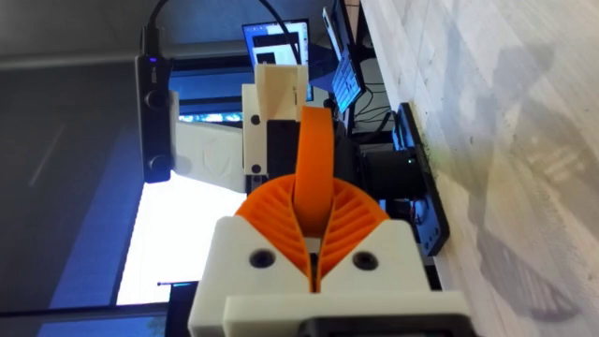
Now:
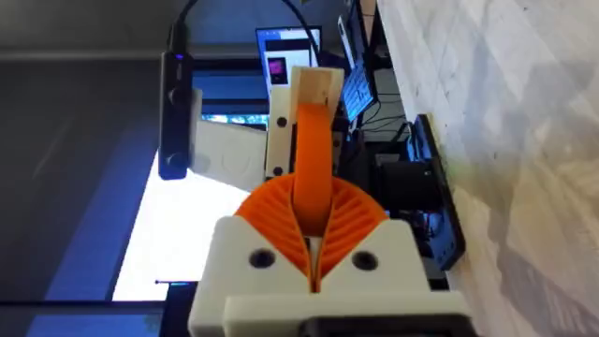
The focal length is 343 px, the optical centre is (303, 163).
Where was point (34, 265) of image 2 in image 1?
[35, 274]
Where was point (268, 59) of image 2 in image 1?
[256, 55]
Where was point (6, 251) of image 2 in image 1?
[6, 262]
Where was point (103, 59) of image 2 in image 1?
[91, 64]
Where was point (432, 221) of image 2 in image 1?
[418, 208]
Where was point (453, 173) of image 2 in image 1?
[435, 160]
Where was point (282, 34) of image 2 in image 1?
[269, 29]
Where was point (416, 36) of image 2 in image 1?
[395, 25]
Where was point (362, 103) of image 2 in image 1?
[351, 94]
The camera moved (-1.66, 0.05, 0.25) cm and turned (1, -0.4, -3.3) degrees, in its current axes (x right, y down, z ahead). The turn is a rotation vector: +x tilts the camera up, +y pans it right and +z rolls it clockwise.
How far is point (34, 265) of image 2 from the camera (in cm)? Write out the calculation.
Same point in image 1: (35, 274)
Lens distortion: small
Corrected for the turn = (35, 274) rotated by (-1, 0.4, 3.3) degrees = (31, 264)
Shift in x = 31 − 34 = -3 px, too small to triangulate
Depth by eye ≈ 247.8 cm
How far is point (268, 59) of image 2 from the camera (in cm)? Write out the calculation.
Same point in image 1: (256, 55)
Lens distortion: small
Corrected for the turn = (256, 55) rotated by (-1, 0.4, 3.3) degrees = (265, 59)
Shift in x = 265 − 268 = -3 px, too small to triangulate
Depth by eye ≈ 266.0 cm
